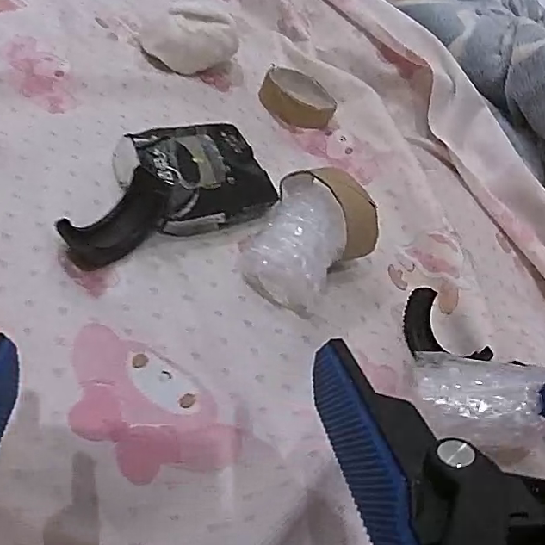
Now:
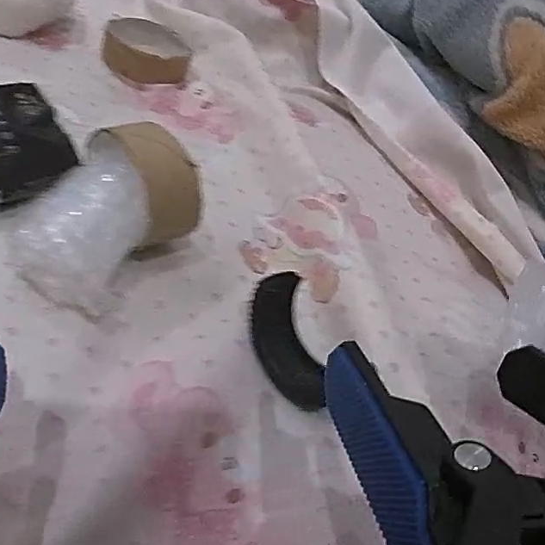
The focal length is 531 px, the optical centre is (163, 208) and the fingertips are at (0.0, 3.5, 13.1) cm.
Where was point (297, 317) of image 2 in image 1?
[432, 322]
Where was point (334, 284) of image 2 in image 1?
[455, 300]
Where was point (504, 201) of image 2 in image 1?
out of view
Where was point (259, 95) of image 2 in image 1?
[393, 146]
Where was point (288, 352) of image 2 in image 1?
[427, 347]
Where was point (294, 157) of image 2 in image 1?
[425, 201]
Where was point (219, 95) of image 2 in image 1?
[359, 143]
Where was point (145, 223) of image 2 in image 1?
[343, 247]
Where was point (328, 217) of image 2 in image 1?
[451, 249]
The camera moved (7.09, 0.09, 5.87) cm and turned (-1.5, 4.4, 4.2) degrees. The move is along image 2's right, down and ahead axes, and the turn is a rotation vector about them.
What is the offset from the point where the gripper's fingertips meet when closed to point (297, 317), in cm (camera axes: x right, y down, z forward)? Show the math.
In image 1: (432, 322)
Lens distortion: too large to triangulate
Estimated depth ~ 19.6 cm
Right of the camera ~ 5.2 cm
Down from the camera ~ 4.2 cm
From the fingertips = (right, down, depth) - fingertips = (5.2, 4.2, 19.6) - (0.0, 3.5, 13.1) = (5.2, 0.7, 6.5) cm
If I closed now, would that point be between the fingertips? no
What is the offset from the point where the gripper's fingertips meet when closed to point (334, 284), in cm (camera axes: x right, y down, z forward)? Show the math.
In image 1: (455, 300)
Lens distortion: too large to triangulate
Estimated depth ~ 19.5 cm
Right of the camera ~ 6.6 cm
Down from the camera ~ 2.9 cm
From the fingertips = (right, down, depth) - fingertips = (6.6, 2.9, 19.5) - (0.0, 3.5, 13.1) = (6.6, -0.6, 6.4) cm
If I closed now, would that point be between the fingertips? no
